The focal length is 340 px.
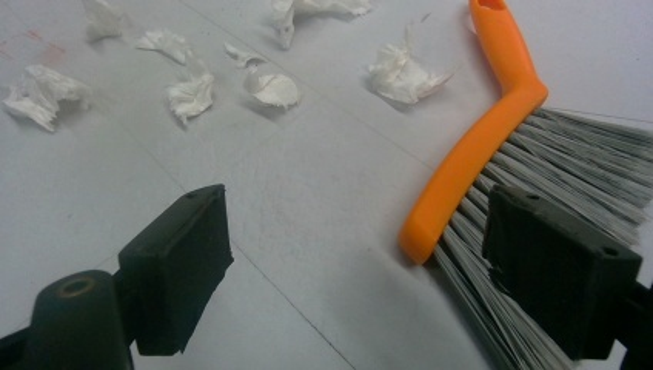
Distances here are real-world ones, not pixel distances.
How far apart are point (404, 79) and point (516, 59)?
6.4 centimetres

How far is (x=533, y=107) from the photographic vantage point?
6.54 inches

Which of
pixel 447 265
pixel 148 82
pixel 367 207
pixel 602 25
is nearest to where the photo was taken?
pixel 447 265

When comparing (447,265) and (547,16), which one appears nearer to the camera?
(447,265)

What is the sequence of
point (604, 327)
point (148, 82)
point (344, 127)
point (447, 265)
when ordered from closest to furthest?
point (604, 327), point (447, 265), point (344, 127), point (148, 82)

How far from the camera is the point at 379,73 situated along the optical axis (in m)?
0.191

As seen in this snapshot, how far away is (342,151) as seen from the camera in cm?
17.1

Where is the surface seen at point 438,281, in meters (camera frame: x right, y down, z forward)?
(0.045, 0.039, 0.135)

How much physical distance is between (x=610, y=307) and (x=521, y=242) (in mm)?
20

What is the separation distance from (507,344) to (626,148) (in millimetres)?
111

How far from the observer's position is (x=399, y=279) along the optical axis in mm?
136

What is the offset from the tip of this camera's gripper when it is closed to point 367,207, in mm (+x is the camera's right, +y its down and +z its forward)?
(10, 4, 42)

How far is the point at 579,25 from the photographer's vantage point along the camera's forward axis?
228 millimetres

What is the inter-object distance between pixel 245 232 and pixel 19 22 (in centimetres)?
24.1

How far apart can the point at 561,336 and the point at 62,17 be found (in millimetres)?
328

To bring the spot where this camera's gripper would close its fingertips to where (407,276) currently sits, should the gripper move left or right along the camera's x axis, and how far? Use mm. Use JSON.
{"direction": "right", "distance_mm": 24}

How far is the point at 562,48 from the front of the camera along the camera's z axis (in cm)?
21.6

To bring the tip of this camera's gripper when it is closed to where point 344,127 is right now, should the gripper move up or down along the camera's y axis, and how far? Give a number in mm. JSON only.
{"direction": "up", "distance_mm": 37}

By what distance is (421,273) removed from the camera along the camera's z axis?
13.7 cm

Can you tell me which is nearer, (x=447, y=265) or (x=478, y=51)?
(x=447, y=265)

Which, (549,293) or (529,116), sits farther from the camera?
(529,116)

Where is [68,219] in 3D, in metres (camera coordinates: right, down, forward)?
(-0.118, 0.016, 0.152)

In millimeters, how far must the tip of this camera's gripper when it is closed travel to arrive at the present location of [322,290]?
43

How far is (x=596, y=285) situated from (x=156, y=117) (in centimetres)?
19.8

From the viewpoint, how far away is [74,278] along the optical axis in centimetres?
6.3

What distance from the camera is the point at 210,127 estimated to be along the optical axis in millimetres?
180

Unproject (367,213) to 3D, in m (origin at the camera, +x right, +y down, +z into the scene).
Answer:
(0.019, 0.013, 0.152)
